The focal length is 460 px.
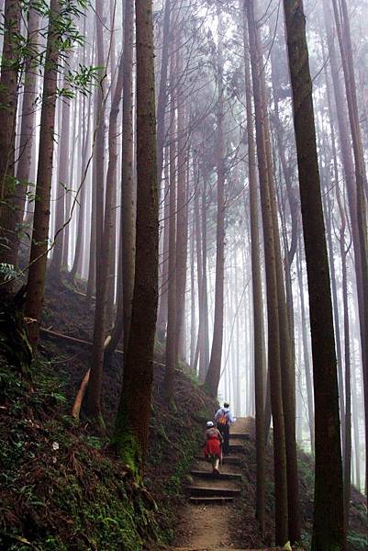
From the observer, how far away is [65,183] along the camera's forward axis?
1772cm

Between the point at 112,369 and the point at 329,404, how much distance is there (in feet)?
24.2

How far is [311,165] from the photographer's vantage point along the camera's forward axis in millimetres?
4852

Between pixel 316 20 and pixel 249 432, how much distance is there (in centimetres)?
1823

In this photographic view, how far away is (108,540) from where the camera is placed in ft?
13.2

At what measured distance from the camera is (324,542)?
13.5ft

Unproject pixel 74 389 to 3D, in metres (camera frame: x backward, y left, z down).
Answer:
(-8.85, 2.08, 2.18)

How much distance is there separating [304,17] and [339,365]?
20.1 meters

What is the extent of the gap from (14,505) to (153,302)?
285 centimetres

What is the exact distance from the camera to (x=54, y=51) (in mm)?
6059

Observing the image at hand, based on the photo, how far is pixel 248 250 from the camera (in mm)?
32094

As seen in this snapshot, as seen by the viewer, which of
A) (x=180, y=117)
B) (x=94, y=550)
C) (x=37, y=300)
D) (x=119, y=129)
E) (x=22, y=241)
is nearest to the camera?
(x=94, y=550)

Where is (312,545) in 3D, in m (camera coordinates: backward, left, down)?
(-4.29, -1.19, 2.49)

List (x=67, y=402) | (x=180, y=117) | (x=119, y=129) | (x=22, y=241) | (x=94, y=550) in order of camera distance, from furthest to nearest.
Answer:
(x=119, y=129)
(x=180, y=117)
(x=22, y=241)
(x=67, y=402)
(x=94, y=550)

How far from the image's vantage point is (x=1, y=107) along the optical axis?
6223 millimetres

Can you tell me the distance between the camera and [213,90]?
21641 millimetres

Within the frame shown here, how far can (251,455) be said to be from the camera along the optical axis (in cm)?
1309

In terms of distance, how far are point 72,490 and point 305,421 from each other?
179ft

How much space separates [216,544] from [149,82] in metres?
7.60

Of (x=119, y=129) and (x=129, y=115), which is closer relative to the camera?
(x=129, y=115)

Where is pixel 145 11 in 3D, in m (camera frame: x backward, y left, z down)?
(-6.40, 0.53, -3.64)

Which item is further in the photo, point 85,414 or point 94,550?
point 85,414

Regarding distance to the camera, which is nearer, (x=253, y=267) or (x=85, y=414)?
(x=85, y=414)
